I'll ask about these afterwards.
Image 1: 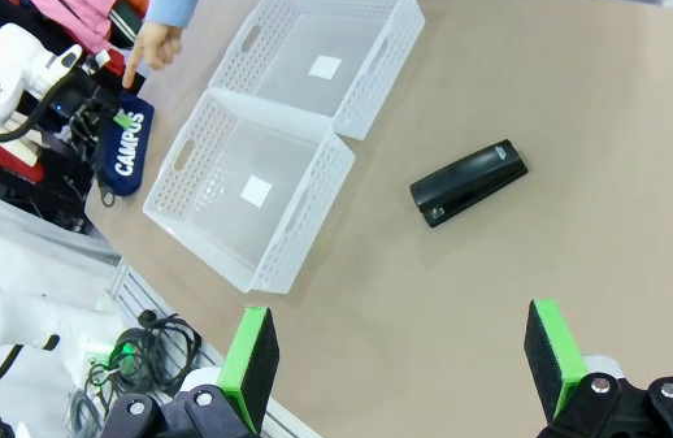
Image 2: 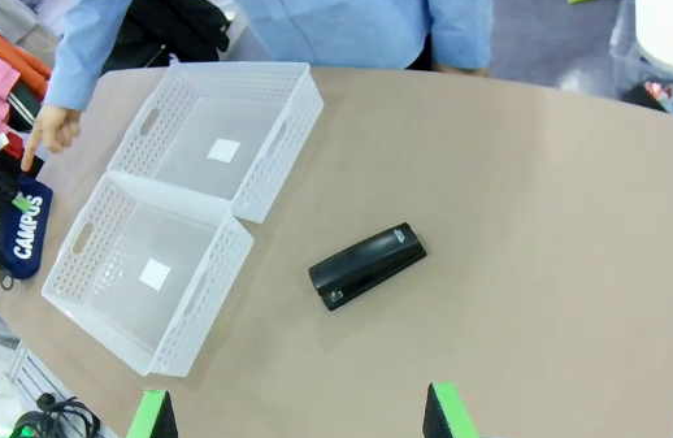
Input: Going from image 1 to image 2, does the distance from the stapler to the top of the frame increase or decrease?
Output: increase
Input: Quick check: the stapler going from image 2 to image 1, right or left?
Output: right
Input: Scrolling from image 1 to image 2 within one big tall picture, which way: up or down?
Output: up
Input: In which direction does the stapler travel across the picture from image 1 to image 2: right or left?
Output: left
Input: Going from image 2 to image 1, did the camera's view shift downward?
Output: yes
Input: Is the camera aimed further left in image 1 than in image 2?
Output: yes
